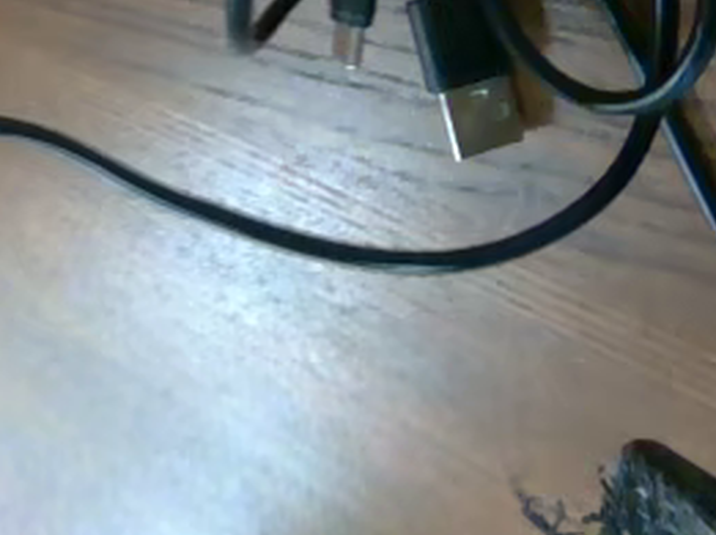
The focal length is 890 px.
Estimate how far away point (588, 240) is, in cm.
15.4
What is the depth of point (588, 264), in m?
0.155
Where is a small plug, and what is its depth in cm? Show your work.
Location: (462, 56)
Edge pixels: (422, 75), (500, 48)
Apparent span = √((500 - 422)² + (75 - 48)²) = 83 px
Actual span ≈ 1.4 cm
Distance from the camera = focal length · actual span / apparent span = 890 · 1.4 / 83 = 15.0 cm
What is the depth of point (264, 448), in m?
0.242
